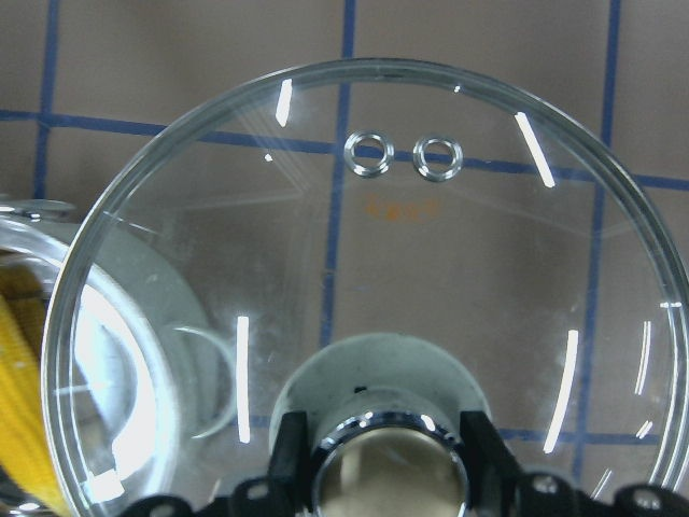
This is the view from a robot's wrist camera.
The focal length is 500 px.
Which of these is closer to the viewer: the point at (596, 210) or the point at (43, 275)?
the point at (43, 275)
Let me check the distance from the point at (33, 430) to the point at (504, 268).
around 15.0 in
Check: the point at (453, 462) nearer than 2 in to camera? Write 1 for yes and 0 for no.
0
